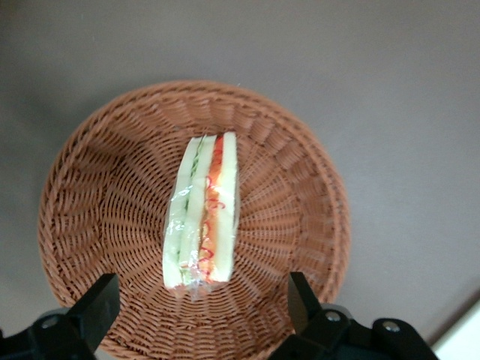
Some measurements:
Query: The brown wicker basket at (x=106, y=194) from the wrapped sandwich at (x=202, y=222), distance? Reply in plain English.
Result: A string stretched from the brown wicker basket at (x=106, y=194) to the wrapped sandwich at (x=202, y=222) would measure 4.9 inches.
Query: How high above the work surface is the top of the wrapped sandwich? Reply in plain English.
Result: The top of the wrapped sandwich is 3.6 inches above the work surface.
